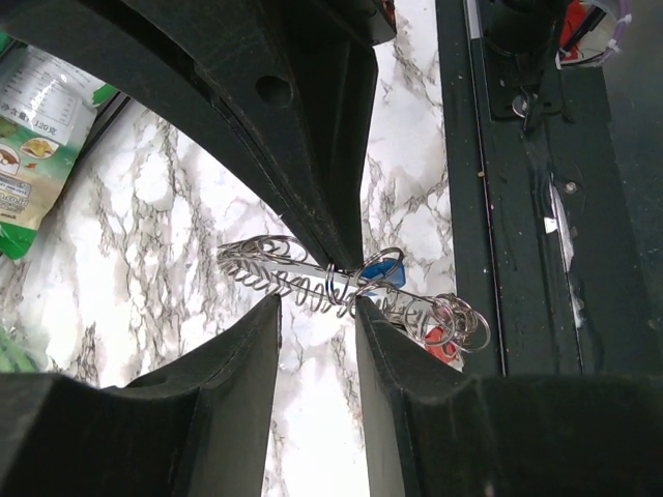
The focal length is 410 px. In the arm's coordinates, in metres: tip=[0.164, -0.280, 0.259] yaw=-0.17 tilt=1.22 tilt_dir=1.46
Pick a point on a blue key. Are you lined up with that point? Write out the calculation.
Blue key: at (381, 272)
Going straight down, the gripper lands at: (374, 358)
Gap right in the image ≈ 0.022 m
Gap up in the image ≈ 0.017 m
Image right, in the arm's axes = (cos(yaw), sin(yaw)) = (cos(-0.17), sin(-0.17)) = (0.986, -0.169)
Image up, in the arm's axes = (-sin(yaw), cos(yaw)) = (0.169, 0.986)
Move = gap right * image right + gap up * image up = 0.022 * (0.986, -0.169) + 0.017 * (0.169, 0.986) = (0.025, 0.013) m
New position = tip + move = (0.164, -0.280) + (0.025, 0.013) = (0.189, -0.267) m
Length of the move = sqrt(0.025^2 + 0.013^2) = 0.028 m
Lined up (within 0.02 m)? 0.028 >= 0.02, so no
